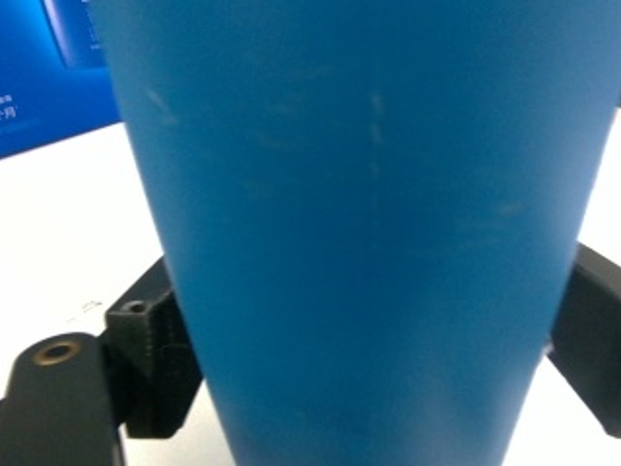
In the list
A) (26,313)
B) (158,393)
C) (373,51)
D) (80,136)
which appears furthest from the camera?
(80,136)

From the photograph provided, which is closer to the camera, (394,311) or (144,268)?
(394,311)

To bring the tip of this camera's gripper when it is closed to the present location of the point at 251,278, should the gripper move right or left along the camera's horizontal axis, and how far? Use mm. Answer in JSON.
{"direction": "left", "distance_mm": 21}

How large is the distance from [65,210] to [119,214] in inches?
1.37

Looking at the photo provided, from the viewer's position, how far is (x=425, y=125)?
1.35 inches

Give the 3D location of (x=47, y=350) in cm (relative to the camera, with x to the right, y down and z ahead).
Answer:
(-4.0, 1.8, 6.6)

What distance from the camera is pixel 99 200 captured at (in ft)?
0.85

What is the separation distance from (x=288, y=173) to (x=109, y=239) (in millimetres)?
207

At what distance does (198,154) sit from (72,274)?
0.619 ft

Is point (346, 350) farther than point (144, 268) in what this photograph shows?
No

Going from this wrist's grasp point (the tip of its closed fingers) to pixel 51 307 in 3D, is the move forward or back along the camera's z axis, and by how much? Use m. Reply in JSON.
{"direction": "forward", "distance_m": 0.078}

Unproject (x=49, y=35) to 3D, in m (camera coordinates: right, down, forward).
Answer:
(-0.180, -0.137, 0.300)

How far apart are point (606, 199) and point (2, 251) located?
1.058 feet

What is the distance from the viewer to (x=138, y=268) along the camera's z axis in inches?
8.11

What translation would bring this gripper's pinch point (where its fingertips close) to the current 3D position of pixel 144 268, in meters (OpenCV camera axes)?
(-0.094, 0.011, 0.094)

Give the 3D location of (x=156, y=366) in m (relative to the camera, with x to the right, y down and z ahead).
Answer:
(-0.025, 0.022, 0.070)

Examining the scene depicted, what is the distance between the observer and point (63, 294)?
196mm

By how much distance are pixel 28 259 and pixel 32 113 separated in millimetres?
151

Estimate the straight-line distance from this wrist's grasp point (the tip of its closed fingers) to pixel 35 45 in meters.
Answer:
0.31

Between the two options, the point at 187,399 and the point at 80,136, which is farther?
the point at 80,136

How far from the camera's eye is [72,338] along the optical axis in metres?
0.07

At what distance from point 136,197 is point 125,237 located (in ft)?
0.14

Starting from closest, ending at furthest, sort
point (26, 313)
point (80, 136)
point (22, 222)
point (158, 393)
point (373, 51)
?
point (373, 51) < point (158, 393) < point (26, 313) < point (22, 222) < point (80, 136)

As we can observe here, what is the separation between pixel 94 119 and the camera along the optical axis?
34.2 cm

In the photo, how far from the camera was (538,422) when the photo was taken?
130 mm

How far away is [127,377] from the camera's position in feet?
0.23

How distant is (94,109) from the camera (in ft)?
1.11
